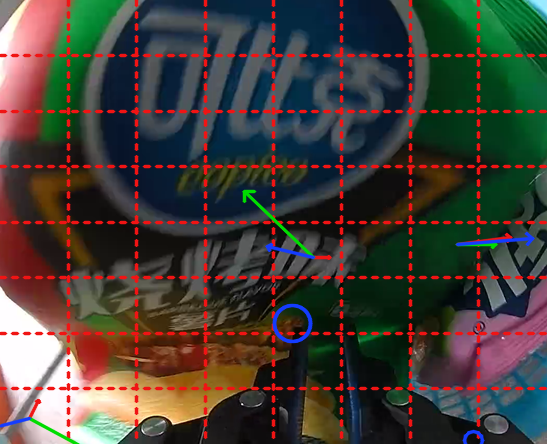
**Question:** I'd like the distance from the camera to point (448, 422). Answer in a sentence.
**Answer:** The depth is 2.1 inches.

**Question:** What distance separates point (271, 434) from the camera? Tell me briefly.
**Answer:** Roughly 2.4 inches.

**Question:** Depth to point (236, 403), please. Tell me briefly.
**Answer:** Estimated at 2.7 inches.

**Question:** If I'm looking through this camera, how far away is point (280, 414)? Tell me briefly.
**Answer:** About 2.7 inches.

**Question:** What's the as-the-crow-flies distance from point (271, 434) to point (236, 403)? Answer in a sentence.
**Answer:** My estimate is 0.4 inches.

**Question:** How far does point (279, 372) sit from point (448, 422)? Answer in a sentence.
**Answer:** It's about 1.9 inches.

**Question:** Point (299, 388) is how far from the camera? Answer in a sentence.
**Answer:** I'd estimate 3.0 inches.

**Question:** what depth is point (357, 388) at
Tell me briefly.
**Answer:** 2.9 inches or so.

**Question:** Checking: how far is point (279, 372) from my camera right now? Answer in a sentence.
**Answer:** I'd say 3.3 inches.

